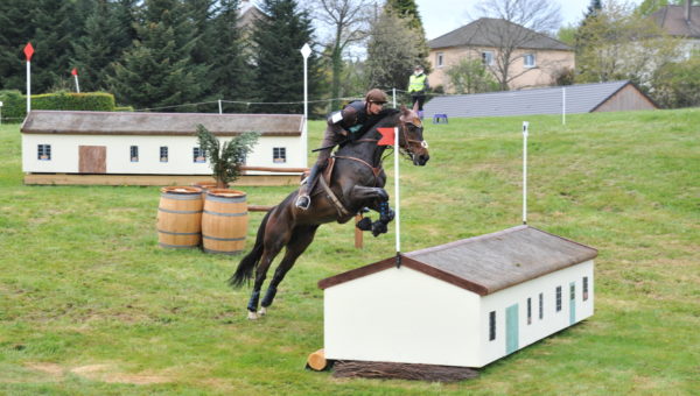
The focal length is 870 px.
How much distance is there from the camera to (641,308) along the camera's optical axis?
10.8 meters

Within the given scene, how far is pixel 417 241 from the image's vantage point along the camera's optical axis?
1453 cm

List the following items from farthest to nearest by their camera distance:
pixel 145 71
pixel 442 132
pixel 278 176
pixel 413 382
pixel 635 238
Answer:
pixel 145 71 → pixel 442 132 → pixel 278 176 → pixel 635 238 → pixel 413 382

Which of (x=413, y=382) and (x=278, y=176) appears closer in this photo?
(x=413, y=382)

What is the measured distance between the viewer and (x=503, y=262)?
8500mm

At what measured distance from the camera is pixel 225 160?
14203 mm

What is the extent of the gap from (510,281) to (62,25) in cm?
3855

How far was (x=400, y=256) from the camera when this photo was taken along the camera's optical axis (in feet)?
25.3

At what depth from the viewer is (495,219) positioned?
52.7ft

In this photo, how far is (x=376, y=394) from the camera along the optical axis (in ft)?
23.8

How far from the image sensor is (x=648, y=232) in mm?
14891

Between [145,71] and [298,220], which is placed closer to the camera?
[298,220]

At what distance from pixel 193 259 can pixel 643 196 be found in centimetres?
896

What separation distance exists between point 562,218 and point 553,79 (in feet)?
141

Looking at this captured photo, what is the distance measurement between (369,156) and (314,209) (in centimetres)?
87

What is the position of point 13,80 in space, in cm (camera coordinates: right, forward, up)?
(-1605, 4131, 559)

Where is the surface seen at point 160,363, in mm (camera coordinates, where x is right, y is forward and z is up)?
(-1800, 8227, -1578)

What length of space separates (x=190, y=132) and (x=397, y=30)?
29783 mm

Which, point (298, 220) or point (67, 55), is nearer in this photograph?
point (298, 220)

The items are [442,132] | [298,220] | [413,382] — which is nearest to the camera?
[413,382]

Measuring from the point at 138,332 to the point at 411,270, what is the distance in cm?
338

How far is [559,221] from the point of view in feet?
51.6

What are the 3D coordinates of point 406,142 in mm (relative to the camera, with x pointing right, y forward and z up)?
(569, 8719, 558)
